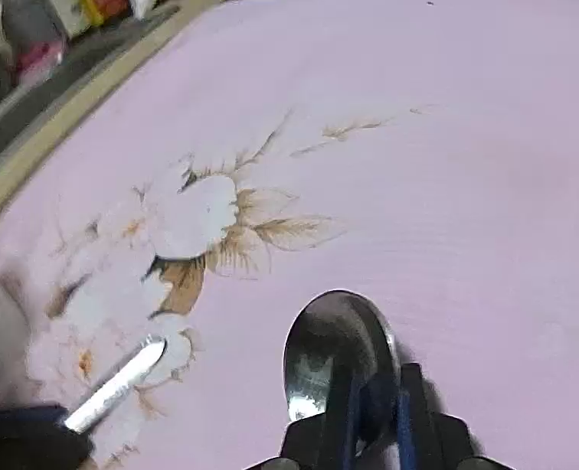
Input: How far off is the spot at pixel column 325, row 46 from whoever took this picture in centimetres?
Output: about 29 centimeters
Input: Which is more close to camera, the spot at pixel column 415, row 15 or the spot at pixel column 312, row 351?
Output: the spot at pixel column 312, row 351
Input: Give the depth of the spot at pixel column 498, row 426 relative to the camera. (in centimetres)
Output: about 10 centimeters
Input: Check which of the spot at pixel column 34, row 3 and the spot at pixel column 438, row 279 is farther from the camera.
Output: the spot at pixel column 34, row 3
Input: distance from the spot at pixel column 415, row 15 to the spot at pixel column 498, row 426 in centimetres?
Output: about 27 centimeters
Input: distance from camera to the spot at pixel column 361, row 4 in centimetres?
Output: about 33 centimeters
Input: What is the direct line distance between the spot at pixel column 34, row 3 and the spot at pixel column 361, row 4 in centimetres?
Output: about 78 centimeters
